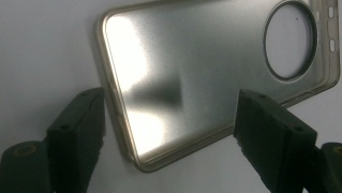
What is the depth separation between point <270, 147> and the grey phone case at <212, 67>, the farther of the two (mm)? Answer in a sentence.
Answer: The depth of the grey phone case at <212, 67> minus the depth of point <270, 147> comes out to 59 millimeters.
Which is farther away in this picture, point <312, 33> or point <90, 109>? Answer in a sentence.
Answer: Of point <312, 33> and point <90, 109>, the one with the larger depth is point <312, 33>.
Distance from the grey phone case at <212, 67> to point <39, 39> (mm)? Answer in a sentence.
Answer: The direct distance between point <39, 39> and the grey phone case at <212, 67> works out to 91 millimeters.
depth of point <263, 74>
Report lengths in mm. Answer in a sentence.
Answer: The distance between the camera and point <263, 74> comes out to 157 millimeters.
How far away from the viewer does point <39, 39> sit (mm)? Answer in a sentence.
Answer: Relative to the camera, point <39, 39> sits at a depth of 90 millimeters.
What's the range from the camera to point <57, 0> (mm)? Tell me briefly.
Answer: Measured from the camera, point <57, 0> is 91 millimeters away.
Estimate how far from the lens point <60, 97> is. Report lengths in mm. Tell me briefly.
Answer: The distance from the camera to point <60, 97> is 97 millimeters.
